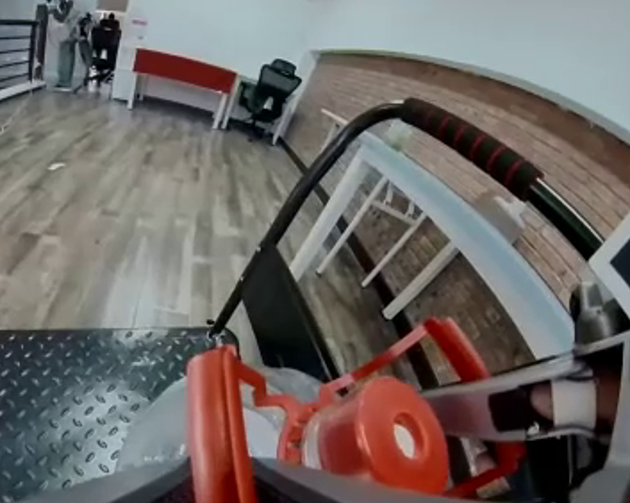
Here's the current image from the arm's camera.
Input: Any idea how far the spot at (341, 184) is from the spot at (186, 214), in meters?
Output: Straight line: 0.85 m.
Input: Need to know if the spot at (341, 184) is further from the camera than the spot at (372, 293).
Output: No
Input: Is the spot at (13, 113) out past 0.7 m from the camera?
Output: Yes
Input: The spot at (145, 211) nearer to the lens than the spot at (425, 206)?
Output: No
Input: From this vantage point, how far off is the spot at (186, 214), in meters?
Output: Roughly 1.38 m from the viewpoint.
